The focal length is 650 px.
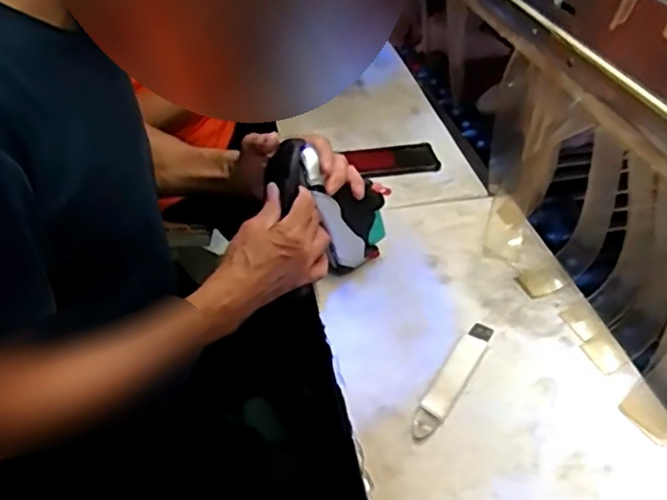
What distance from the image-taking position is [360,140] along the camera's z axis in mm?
1153

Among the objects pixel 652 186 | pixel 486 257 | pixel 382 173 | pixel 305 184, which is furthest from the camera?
pixel 382 173

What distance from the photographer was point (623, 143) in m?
0.648

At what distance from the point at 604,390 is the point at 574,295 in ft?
0.468

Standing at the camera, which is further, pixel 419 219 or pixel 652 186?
pixel 419 219

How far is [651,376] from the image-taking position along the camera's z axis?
0.615 metres

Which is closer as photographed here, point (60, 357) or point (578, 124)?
point (60, 357)

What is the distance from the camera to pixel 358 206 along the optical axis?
72.8 cm

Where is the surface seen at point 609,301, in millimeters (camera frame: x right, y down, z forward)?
(300, 56, 709)

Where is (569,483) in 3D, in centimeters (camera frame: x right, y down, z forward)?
(20.1, 19.9, 55.7)

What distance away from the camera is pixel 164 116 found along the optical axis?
1164mm

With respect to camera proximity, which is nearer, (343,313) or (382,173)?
(343,313)

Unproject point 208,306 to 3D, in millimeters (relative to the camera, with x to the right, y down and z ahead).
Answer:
(-116, 53, 610)

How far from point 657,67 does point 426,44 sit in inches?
22.32

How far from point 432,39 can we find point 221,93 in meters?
0.532

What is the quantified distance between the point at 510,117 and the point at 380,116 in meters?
0.325

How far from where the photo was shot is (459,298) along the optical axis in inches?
29.74

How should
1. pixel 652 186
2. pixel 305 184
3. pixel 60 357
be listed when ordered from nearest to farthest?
pixel 60 357 < pixel 652 186 < pixel 305 184

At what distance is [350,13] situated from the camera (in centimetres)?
129.9

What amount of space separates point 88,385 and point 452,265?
0.435 meters

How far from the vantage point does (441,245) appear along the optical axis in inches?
32.68

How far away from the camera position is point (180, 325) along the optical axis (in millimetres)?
604

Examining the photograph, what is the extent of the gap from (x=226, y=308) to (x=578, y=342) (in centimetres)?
36.9
